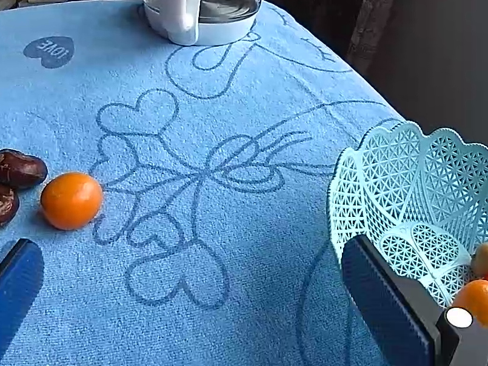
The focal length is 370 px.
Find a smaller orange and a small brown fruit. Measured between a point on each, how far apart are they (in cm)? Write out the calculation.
Smaller orange: pixel (73, 197), depth: about 22.3 cm
Small brown fruit: pixel (12, 167), depth: about 23.4 cm
Difference across the image: about 5.1 cm
Depth difference = 23.4 - 22.3 = 1.1 cm
Total distance = sqrt(difference across the image^2 + depth difference^2) = sqrt(5.1^2 + 1.1^2) = 5.2 cm
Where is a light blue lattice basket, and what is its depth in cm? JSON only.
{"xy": [430, 197], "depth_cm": 25.9}
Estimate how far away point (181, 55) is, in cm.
41.3
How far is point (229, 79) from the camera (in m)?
0.379
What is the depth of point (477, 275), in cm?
20.4
